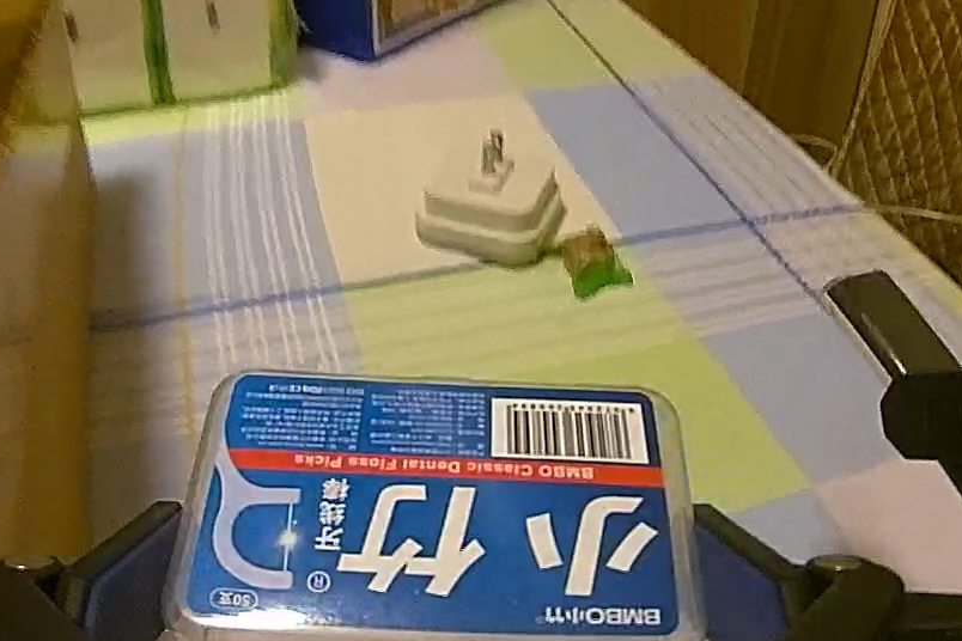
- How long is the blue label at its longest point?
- 0.074 metres
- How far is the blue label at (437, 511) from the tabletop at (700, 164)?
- 0.429 metres
